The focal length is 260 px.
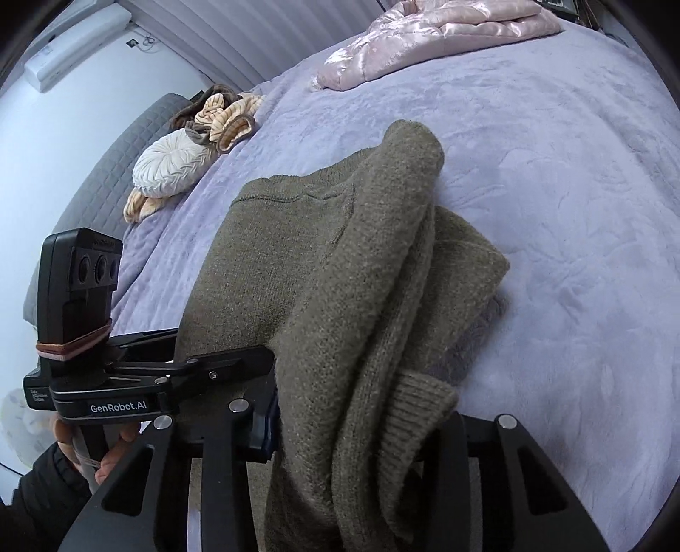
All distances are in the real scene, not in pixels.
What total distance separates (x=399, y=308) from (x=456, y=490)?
0.055 m

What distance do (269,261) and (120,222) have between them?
131.1 centimetres

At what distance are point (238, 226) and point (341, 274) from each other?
12.5 cm

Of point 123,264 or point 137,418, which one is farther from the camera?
point 123,264

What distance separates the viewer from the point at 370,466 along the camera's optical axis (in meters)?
0.068

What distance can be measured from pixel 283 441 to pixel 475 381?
0.101 m

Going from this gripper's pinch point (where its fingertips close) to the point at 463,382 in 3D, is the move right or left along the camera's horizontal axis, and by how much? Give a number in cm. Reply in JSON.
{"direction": "right", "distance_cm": 6.8}

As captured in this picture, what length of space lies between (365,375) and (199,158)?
855 mm

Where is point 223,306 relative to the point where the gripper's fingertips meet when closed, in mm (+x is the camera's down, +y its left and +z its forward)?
(-26, 68, 21)

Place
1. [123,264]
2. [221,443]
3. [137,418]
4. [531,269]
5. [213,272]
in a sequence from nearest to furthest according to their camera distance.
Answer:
[221,443], [137,418], [531,269], [213,272], [123,264]

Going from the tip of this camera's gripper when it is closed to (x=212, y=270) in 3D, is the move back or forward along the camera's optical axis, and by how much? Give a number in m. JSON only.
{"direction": "forward", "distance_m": 0.034}

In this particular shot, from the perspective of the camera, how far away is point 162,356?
15.8cm

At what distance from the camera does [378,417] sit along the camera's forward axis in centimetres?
7.1

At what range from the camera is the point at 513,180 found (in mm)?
145

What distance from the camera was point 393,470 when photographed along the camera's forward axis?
0.064 m

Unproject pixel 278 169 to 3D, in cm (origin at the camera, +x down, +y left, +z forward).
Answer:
(-18.3, 8.3, 36.3)

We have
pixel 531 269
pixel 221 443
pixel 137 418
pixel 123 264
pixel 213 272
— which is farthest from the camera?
pixel 123 264

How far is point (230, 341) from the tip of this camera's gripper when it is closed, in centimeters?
6.3

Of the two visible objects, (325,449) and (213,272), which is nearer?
(325,449)

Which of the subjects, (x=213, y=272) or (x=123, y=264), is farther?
(x=123, y=264)

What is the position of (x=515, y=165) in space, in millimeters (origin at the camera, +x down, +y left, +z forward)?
(-95, -140, 148)

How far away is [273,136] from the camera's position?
0.468 metres

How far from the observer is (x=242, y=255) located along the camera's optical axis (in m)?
0.160

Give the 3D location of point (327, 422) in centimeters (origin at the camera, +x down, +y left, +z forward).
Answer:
(3.8, 0.2, 6.9)

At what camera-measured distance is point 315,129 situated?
372mm

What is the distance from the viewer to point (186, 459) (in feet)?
0.203

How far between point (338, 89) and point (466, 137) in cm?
42.5
